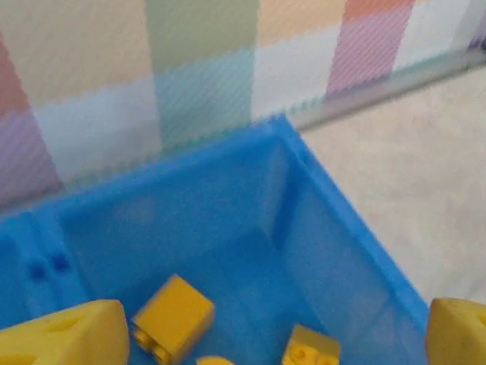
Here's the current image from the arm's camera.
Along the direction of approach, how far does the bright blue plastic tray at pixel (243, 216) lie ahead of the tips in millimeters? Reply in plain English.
The bright blue plastic tray at pixel (243, 216) is 215 millimeters ahead.
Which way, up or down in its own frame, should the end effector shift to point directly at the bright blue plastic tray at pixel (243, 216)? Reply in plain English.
In the end effector's frame, pointing straight at the bright blue plastic tray at pixel (243, 216) requires the gripper to move down.
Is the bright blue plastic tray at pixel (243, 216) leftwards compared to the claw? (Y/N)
Y
